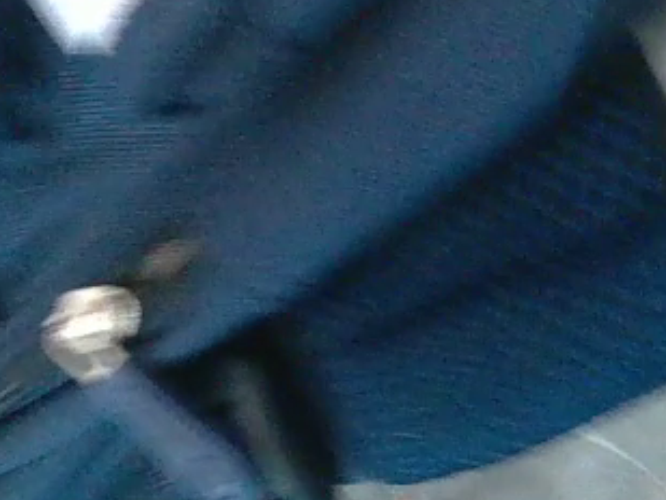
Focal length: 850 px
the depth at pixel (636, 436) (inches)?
6.6 in
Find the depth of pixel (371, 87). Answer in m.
0.107 m
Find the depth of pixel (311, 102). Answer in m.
0.112 m
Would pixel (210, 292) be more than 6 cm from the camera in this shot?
yes
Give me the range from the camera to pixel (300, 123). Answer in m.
0.113 m
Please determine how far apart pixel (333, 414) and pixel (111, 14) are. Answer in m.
0.068 m
